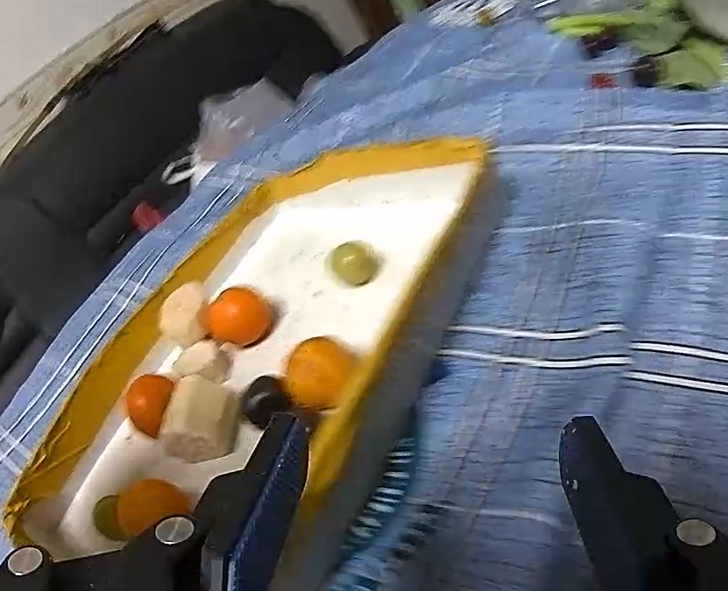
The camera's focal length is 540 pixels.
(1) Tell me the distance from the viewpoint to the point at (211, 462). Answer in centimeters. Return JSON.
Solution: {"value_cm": 24.9}
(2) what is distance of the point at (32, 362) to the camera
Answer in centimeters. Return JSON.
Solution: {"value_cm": 89.3}
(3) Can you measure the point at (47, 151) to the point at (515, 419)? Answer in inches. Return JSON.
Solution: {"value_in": 45.0}
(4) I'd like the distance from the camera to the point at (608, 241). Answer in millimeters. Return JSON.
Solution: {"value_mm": 240}
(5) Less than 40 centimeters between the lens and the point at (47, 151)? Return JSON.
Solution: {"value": false}
